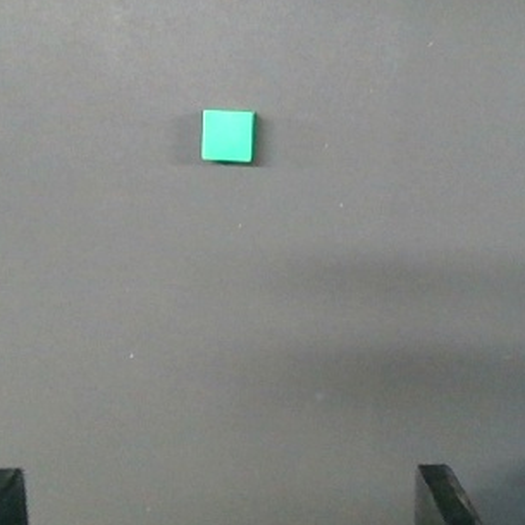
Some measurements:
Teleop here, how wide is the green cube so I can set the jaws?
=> The real width of the green cube is roughly 38 millimeters.
